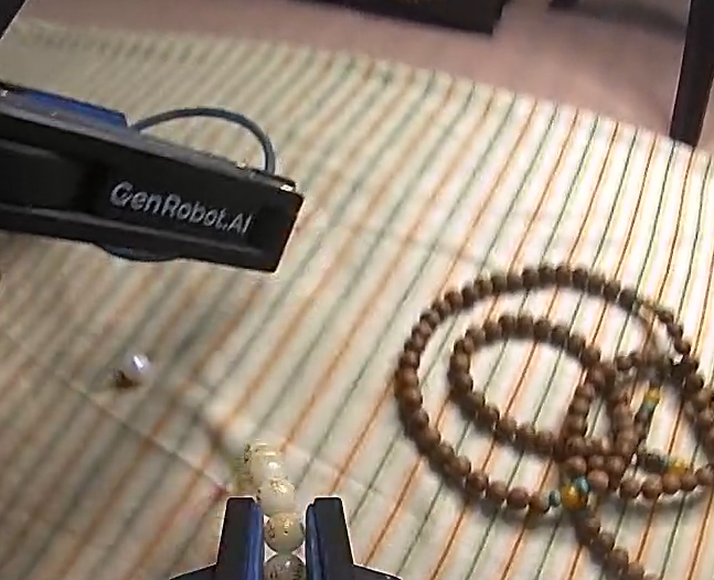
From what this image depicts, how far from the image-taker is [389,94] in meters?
0.300

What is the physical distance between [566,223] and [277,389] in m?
0.130

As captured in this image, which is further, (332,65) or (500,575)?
(332,65)

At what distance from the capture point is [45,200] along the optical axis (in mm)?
100

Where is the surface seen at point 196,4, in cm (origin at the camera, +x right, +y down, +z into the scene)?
(-8.6, -16.2, 35.2)

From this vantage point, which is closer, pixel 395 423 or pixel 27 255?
pixel 395 423

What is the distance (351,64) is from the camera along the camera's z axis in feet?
1.013

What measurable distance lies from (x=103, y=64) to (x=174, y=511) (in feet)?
0.762

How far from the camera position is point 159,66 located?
31.0 centimetres

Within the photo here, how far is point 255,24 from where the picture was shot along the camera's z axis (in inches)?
13.35

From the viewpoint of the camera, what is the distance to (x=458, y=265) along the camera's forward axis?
0.243 metres

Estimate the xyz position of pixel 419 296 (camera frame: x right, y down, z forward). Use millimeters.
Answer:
(22, 2, 233)

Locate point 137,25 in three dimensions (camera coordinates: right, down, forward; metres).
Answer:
(-0.116, -0.147, 0.339)

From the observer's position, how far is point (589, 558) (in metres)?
0.180

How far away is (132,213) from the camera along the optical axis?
11.5 centimetres

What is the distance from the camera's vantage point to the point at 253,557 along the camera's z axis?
0.316 feet

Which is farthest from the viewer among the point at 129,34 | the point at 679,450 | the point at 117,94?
the point at 129,34

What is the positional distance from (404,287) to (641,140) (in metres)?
0.143

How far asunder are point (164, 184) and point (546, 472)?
0.141 m

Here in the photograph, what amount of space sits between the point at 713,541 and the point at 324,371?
0.450 ft

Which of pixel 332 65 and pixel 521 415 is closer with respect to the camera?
pixel 521 415

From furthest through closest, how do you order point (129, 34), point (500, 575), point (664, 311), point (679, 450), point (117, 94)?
point (129, 34)
point (117, 94)
point (664, 311)
point (679, 450)
point (500, 575)

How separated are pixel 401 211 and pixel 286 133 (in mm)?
64
